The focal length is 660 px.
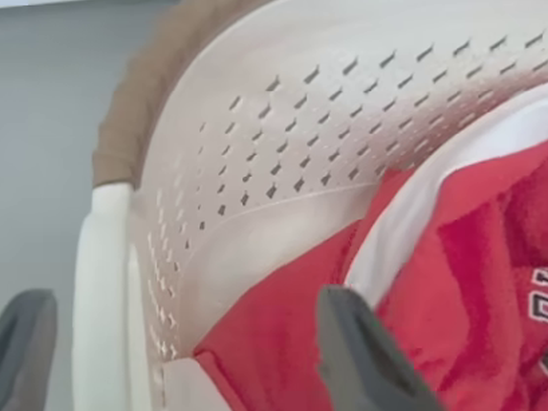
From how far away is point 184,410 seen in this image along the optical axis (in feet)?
0.677

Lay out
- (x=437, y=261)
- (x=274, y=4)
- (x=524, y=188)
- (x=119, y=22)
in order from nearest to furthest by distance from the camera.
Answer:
(x=274, y=4) < (x=437, y=261) < (x=524, y=188) < (x=119, y=22)

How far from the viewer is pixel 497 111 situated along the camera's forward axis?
0.767 ft

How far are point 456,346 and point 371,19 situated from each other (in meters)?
0.104

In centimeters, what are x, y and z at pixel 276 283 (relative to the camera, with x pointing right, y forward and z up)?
(0.0, 26.2, -3.1)

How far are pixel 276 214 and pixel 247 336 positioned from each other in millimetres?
55

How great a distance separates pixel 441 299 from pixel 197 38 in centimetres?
11.4

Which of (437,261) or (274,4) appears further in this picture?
(437,261)

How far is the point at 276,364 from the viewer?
0.805ft

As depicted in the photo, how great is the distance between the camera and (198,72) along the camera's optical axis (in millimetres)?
162

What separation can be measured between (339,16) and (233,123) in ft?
0.152

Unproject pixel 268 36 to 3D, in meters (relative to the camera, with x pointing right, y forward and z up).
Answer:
(-0.002, 0.172, 0.045)

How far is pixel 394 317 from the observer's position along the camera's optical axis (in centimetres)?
21.2

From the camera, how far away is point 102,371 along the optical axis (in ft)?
0.396

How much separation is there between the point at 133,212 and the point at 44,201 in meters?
0.151

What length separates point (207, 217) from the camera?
24.8 centimetres

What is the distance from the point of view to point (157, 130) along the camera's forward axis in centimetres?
14.9

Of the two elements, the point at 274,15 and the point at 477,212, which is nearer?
the point at 274,15

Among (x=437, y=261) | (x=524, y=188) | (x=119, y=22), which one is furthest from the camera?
(x=119, y=22)

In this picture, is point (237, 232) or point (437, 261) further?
point (237, 232)

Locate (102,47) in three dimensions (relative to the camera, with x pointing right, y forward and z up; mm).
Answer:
(-78, 289, 72)

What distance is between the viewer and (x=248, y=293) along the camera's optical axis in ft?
0.855

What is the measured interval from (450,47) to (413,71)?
1.4 centimetres
